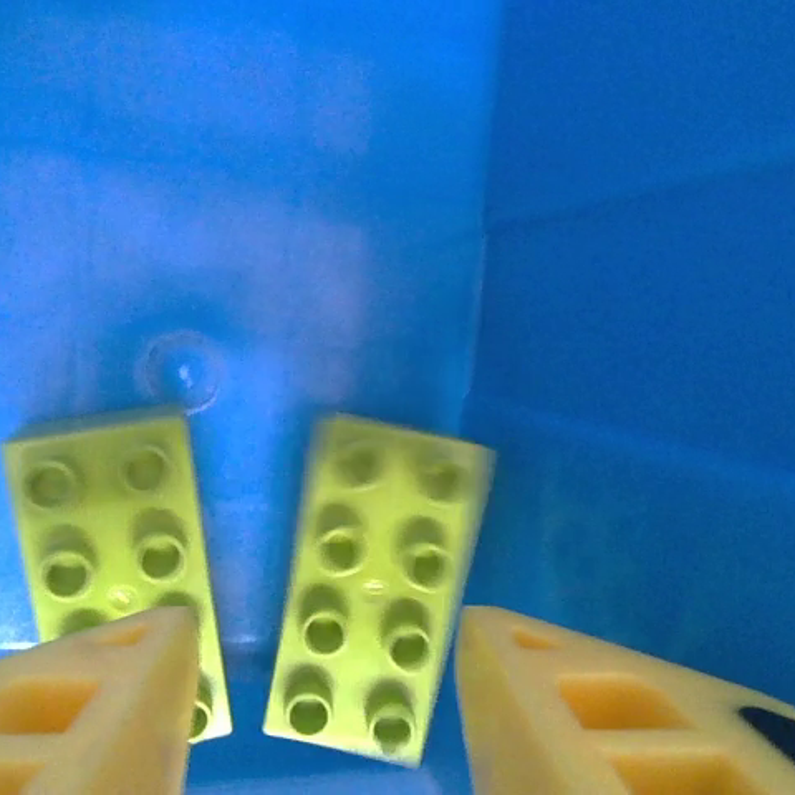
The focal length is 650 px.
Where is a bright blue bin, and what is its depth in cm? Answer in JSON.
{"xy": [532, 227], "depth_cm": 12.3}
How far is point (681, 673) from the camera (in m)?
0.068
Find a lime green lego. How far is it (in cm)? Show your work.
Location: (393, 496)
Edges: (338, 748), (409, 431)
Size in pixels = √((409 − 338)² + (748 − 431)²) = 325 px
Actual size ≈ 6.4 cm
Distance from the camera = focal length × actual size ÷ size in pixels = 650 × 6.4 ÷ 325 = 12.8 cm
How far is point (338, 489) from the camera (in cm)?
12.1
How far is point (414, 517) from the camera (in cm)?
12.5
